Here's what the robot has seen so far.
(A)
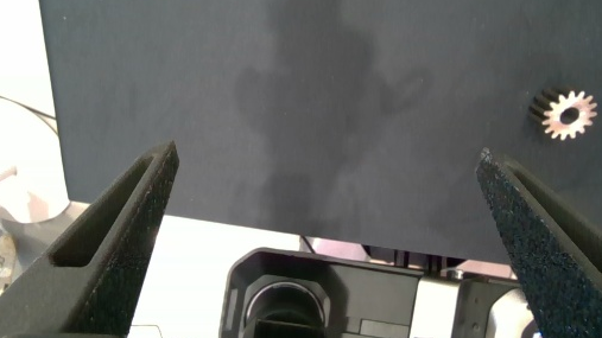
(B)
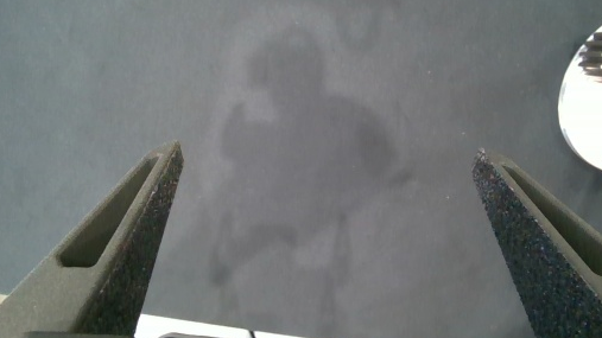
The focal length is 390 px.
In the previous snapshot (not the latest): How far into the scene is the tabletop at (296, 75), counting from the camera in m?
It's roughly 0.338m from the lens.
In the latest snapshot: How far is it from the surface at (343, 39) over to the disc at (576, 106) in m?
Best guess: 0.200m.
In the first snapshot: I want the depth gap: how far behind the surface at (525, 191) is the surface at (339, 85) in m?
That's about 0.240m.
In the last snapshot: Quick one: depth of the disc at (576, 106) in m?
Somewhere near 0.317m.
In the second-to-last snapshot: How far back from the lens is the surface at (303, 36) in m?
0.324m or so.
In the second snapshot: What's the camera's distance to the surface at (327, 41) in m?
It's roughly 0.306m from the lens.
